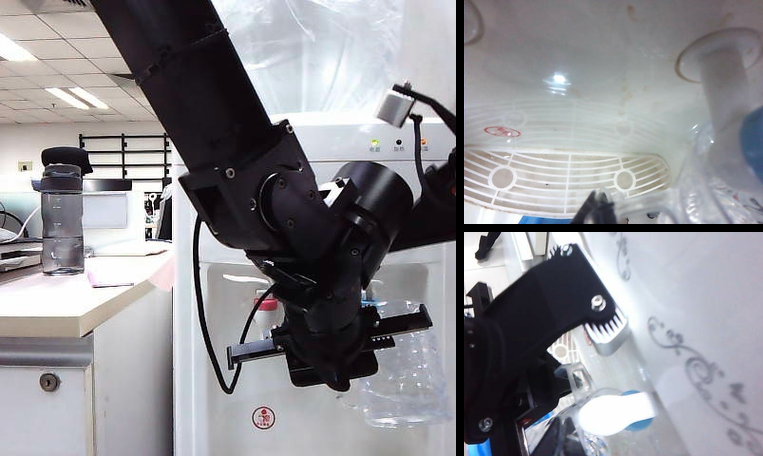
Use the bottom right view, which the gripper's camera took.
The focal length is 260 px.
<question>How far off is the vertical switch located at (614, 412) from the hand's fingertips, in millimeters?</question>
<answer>57</answer>
